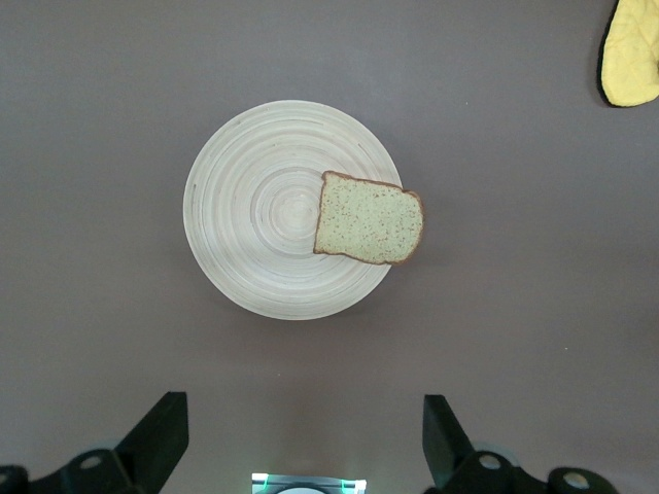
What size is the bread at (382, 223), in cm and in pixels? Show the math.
Physical size ≈ 14.1 cm
Opposite edges: (320, 211), (423, 231)
Apparent size = √((423 − 320)² + (231 − 211)²) = 105 px
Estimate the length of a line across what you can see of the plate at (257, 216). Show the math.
Physical size ≈ 30.0 cm
Opposite edges: (275, 318), (304, 101)
Apparent size = √((304 − 275)² + (318 − 101)²) = 219 px
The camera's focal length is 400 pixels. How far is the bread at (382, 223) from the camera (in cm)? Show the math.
Depth = focal length × physical size ÷ apparent size = 400 × 14.1 ÷ 105 = 53.7 cm
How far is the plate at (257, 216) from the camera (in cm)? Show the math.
Depth = focal length × physical size ÷ apparent size = 400 × 30.0 ÷ 219 = 54.8 cm
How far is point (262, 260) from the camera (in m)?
0.578
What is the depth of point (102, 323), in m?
0.613
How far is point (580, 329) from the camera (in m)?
0.625
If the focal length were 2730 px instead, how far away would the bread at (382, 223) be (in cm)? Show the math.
Depth = focal length × physical size ÷ apparent size = 2730 × 14.1 ÷ 105 = 366.6 cm
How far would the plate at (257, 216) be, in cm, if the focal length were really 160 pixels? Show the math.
Depth = focal length × physical size ÷ apparent size = 160 × 30.0 ÷ 219 = 21.9 cm
